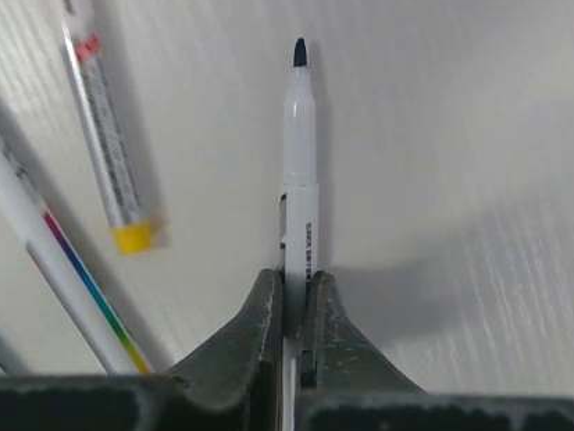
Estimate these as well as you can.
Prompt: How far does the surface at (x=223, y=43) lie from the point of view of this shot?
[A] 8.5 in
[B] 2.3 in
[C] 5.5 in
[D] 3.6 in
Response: C

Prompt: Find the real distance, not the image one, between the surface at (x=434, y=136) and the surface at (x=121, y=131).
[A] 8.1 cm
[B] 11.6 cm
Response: A

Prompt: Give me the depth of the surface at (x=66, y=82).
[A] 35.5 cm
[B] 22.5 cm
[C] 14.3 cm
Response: C

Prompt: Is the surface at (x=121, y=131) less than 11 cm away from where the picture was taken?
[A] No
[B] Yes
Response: A

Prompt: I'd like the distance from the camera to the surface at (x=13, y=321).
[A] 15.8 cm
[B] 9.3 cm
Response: A

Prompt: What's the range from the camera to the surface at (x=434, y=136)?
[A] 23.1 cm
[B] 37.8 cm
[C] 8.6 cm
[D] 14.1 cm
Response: D

